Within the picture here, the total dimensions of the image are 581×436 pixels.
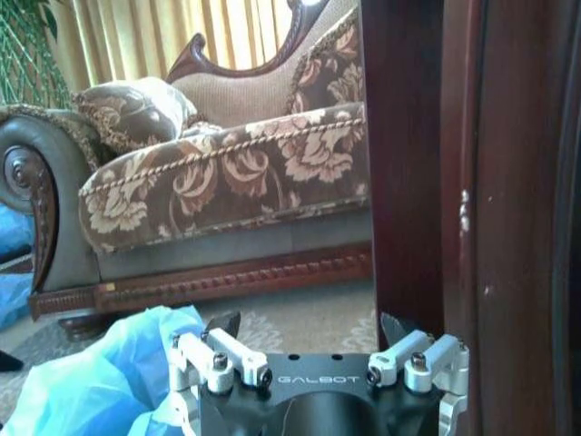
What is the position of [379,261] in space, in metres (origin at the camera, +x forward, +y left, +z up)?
(0.557, -0.161, -0.053)

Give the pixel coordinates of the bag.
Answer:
(91, 385)

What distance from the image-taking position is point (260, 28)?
2258mm

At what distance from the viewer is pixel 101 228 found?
0.879 metres

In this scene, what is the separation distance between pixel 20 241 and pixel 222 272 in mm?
1167

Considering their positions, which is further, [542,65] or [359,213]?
[359,213]

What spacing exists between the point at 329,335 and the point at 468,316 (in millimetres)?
697

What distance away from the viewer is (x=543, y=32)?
157mm

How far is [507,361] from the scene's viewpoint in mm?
199

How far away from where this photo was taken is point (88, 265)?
0.996 m

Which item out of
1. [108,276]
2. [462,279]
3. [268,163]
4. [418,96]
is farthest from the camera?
[108,276]

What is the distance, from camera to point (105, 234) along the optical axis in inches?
34.75

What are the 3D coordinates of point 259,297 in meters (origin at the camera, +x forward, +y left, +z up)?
(1.124, 0.131, -0.211)

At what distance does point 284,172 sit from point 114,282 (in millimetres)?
665

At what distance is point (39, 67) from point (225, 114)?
1.050 metres

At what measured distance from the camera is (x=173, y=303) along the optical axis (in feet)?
3.268

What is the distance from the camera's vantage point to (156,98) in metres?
1.158

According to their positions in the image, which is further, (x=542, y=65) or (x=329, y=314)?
(x=329, y=314)
